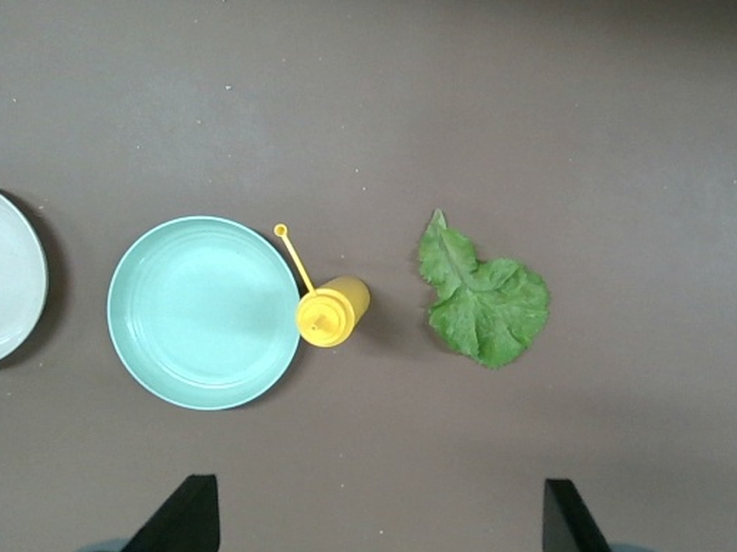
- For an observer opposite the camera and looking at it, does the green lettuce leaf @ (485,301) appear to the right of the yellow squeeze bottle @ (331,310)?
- no
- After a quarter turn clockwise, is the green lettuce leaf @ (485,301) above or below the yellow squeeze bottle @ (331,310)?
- below
